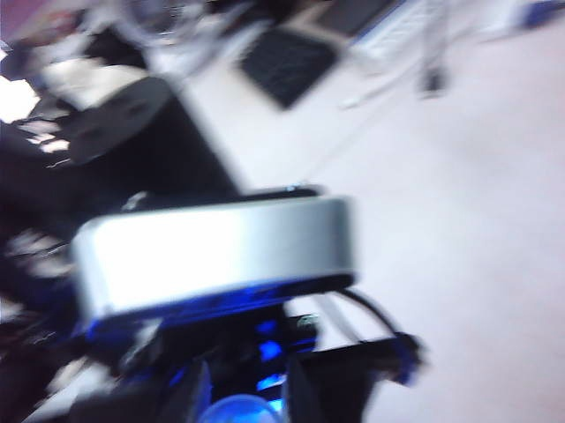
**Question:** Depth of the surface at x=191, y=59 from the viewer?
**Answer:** 1214 mm.

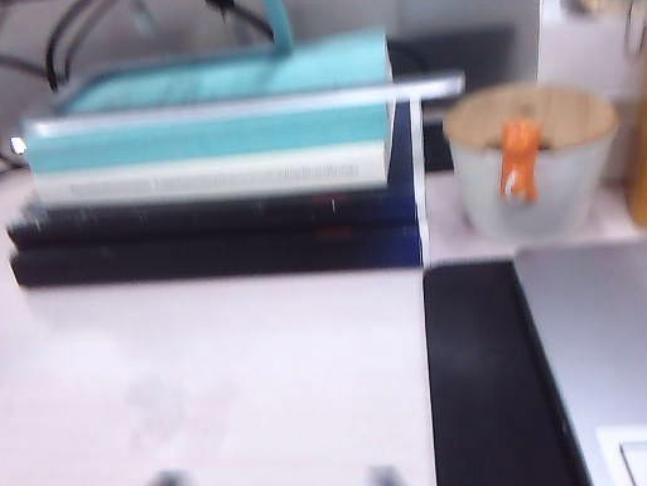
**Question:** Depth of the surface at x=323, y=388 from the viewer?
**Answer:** 304 mm.

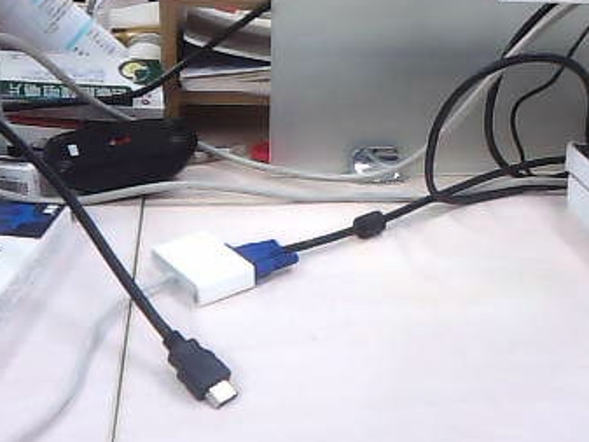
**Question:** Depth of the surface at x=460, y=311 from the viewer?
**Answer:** 471 mm.

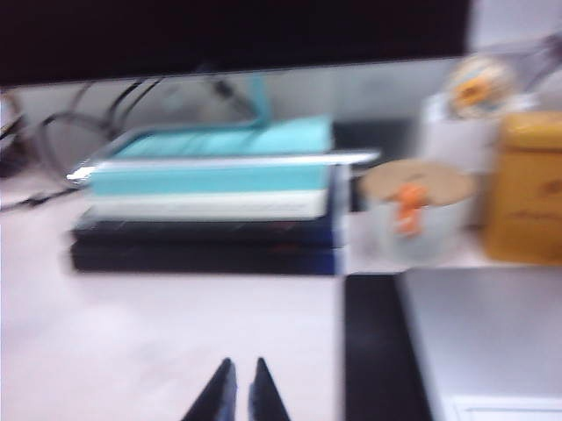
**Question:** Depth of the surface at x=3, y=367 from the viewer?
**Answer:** 322 mm.

